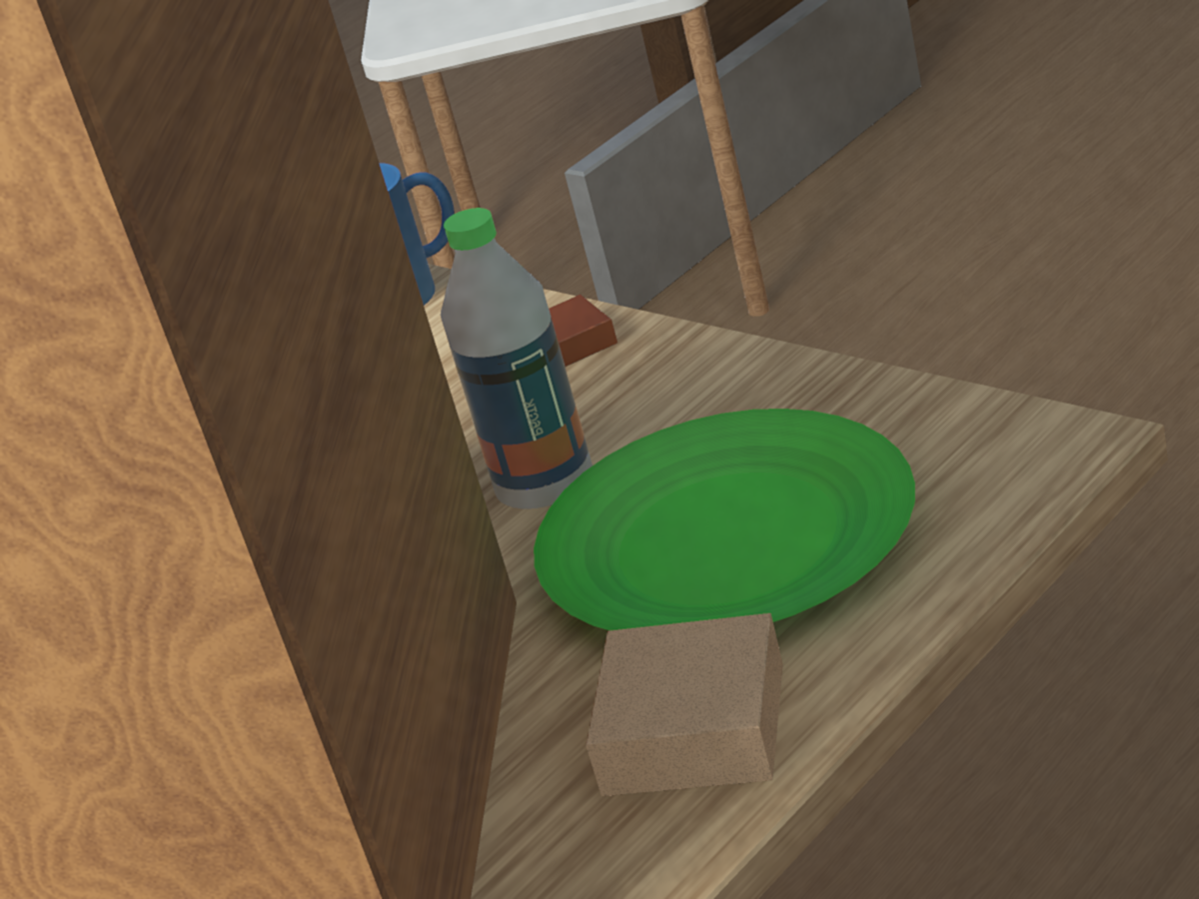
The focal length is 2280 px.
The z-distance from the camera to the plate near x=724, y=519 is 1.41 meters.
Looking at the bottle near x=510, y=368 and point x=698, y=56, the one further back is point x=698, y=56.
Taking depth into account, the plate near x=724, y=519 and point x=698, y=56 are 1.48 meters apart.
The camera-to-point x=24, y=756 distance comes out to 1.01 meters.
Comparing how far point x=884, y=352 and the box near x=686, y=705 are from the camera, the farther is point x=884, y=352.
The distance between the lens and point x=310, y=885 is 1.04 meters.
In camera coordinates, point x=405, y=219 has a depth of 1.72 meters.
